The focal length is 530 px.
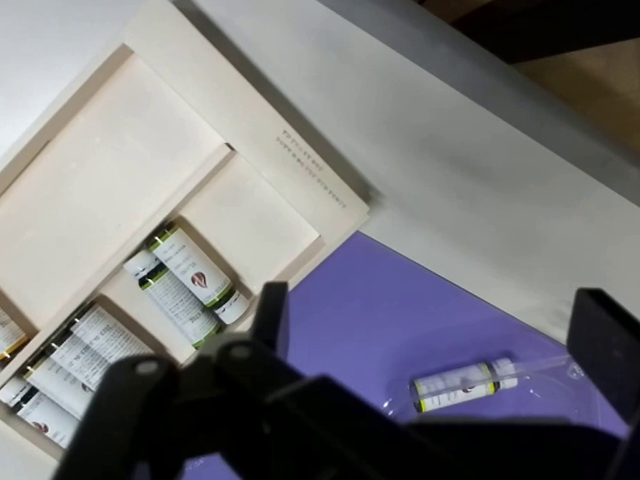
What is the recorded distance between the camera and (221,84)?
1.050ft

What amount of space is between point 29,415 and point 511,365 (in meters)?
0.347

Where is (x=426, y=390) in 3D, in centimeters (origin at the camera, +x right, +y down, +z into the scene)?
(7.8, 11.1, 38.5)

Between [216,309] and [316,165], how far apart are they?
0.391 feet

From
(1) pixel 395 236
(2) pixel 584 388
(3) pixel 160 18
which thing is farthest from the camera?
(2) pixel 584 388

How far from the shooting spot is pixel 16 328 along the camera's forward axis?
1.185 feet

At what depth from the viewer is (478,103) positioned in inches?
14.29

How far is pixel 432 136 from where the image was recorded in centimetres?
36.6

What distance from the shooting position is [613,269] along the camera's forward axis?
0.399m

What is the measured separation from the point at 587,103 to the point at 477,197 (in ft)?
3.523

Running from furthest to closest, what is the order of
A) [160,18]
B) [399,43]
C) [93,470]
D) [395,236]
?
1. [395,236]
2. [399,43]
3. [160,18]
4. [93,470]

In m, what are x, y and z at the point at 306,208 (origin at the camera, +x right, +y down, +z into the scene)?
(-0.009, -0.020, 0.340)

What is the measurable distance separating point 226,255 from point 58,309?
123 mm

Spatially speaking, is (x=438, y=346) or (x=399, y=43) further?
(x=438, y=346)

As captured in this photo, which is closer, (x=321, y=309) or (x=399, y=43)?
(x=399, y=43)

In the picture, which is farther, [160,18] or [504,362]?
[504,362]

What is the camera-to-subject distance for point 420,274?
38.8 centimetres

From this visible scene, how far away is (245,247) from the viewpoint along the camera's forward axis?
1.210 ft

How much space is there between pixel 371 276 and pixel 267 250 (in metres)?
0.079

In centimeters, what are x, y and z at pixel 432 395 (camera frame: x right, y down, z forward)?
(8.3, 11.4, 38.3)

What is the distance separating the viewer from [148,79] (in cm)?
33.8

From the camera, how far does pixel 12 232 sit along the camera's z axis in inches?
14.07

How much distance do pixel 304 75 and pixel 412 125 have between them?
0.267ft
